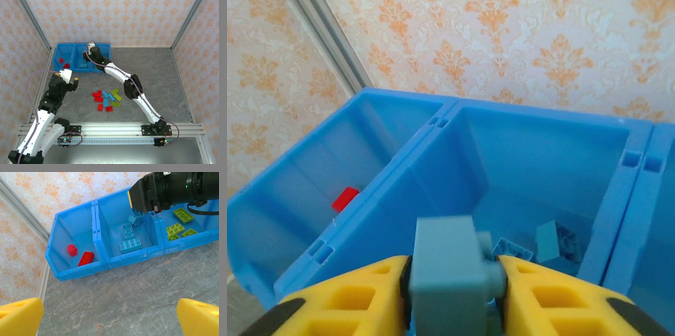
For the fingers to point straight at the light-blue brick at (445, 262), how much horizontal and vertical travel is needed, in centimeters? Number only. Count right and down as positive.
-0.3, -1.7
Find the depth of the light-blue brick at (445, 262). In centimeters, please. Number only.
7.4
